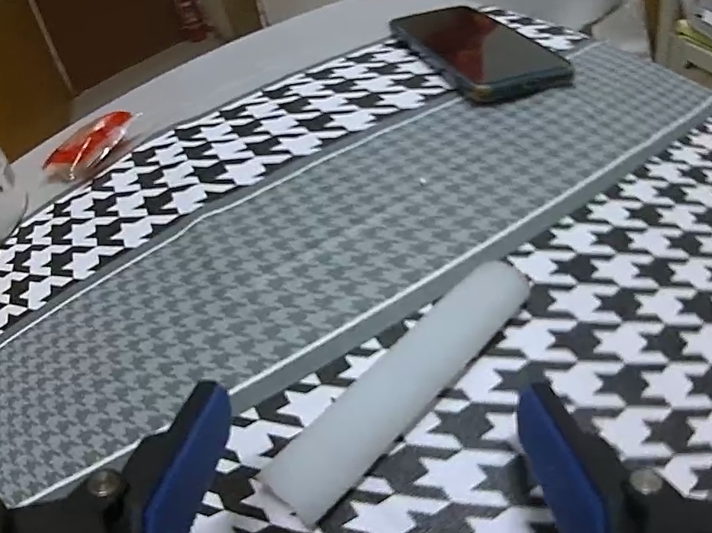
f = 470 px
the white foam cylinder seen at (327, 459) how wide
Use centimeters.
I'd say 2.2 cm.
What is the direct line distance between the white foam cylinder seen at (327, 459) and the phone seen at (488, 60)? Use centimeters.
The distance is about 25.6 cm.
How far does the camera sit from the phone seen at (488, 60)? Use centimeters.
27.6 cm, roughly.
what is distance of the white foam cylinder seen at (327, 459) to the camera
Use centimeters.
Somewhere near 12.6 cm.
